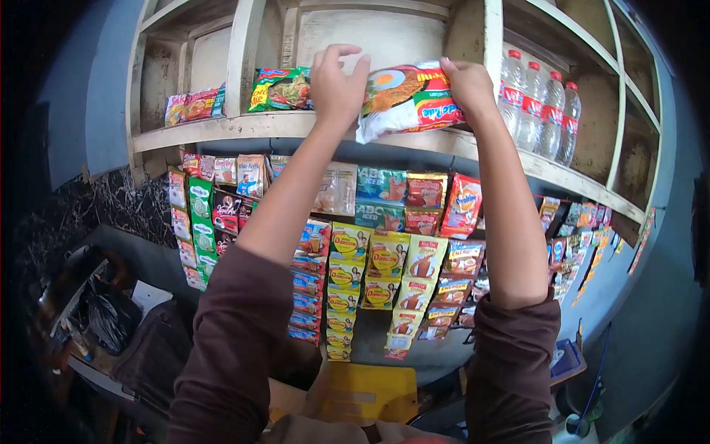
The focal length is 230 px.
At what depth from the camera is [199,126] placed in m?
0.305

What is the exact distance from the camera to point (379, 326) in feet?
3.360

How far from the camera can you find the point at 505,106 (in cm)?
35.6

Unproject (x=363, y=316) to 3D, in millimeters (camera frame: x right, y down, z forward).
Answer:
(12, 406, 1009)

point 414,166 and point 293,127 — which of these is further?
point 414,166

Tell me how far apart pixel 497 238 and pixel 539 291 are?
0.076 m

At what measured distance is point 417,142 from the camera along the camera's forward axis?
31.1 cm

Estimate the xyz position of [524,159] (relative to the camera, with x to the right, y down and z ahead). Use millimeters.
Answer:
(270, -116, 293)

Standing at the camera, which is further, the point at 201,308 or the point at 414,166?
the point at 414,166

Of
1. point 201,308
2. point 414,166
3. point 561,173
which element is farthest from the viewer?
point 414,166

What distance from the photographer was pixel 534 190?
1.903 feet

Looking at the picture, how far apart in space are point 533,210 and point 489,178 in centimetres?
5.8

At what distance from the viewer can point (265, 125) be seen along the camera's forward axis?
0.307 meters

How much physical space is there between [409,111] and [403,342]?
733 mm

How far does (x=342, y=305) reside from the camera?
64.1 centimetres

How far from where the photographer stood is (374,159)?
620 millimetres

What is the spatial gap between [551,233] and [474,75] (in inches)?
23.25

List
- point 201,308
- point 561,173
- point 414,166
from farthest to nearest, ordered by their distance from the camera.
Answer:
point 414,166 > point 561,173 > point 201,308

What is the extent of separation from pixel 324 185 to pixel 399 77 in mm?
290

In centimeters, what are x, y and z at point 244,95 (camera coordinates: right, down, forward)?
(-19.2, -22.1, 29.1)

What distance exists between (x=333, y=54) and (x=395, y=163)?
0.431 m

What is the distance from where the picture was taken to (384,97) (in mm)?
241
